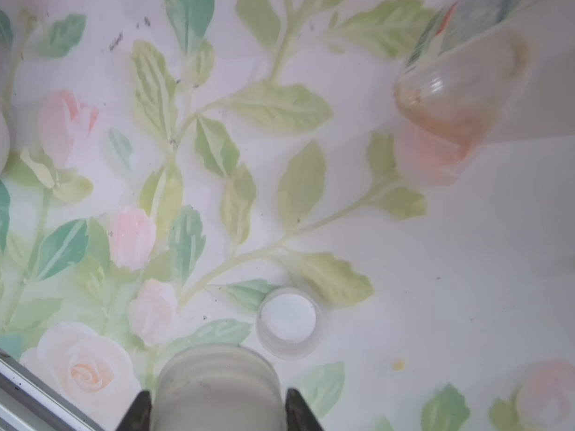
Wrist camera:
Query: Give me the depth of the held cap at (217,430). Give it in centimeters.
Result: 7.9
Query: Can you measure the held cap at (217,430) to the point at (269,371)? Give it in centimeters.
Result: 2.0
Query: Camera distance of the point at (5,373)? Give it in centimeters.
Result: 19.9
